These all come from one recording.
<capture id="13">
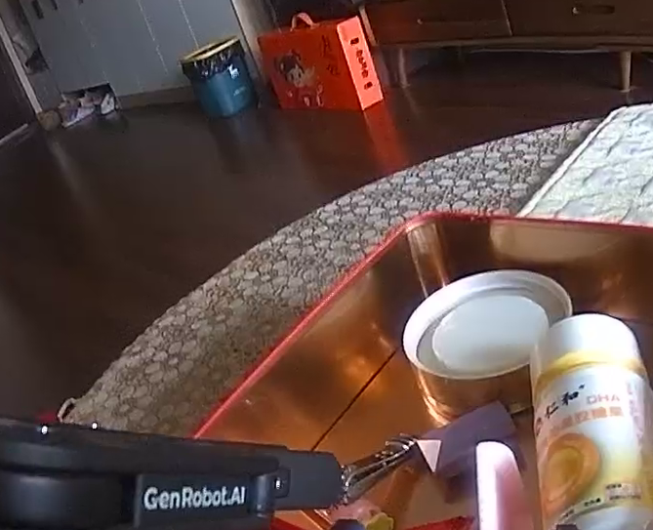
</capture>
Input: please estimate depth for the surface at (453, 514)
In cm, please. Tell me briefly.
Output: Looks like 26.4 cm.
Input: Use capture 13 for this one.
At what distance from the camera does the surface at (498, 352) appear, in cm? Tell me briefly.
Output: Roughly 30.0 cm from the viewpoint.
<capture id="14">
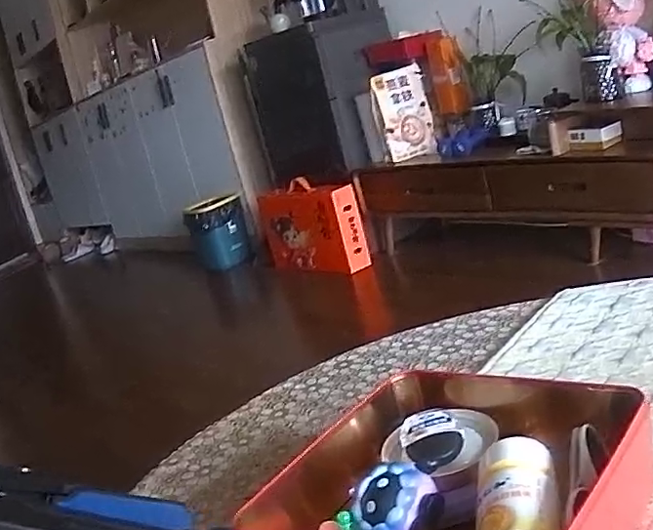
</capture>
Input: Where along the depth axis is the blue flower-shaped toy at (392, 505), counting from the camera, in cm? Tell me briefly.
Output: About 37.1 cm from the camera.
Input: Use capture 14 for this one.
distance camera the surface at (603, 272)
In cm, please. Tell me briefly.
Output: Approximately 194.8 cm.
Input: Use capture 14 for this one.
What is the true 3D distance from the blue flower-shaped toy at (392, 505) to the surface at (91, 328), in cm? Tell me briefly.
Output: 286.8 cm
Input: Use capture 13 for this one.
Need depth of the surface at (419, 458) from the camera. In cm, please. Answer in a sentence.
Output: The camera is 28.6 cm from the surface at (419, 458).
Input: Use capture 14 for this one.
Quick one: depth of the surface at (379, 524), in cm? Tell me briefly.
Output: About 37.1 cm.
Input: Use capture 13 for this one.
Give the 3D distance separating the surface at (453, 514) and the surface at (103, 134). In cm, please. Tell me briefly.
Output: Straight line: 383.5 cm.
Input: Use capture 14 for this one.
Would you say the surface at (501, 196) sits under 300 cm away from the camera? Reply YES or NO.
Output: YES
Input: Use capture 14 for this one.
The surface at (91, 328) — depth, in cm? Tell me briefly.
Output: Looks like 303.4 cm.
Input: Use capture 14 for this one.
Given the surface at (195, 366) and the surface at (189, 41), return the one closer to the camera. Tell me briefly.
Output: Going with the surface at (195, 366).
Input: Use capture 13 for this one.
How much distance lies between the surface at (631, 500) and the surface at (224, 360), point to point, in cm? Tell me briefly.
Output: Approximately 29.8 cm.
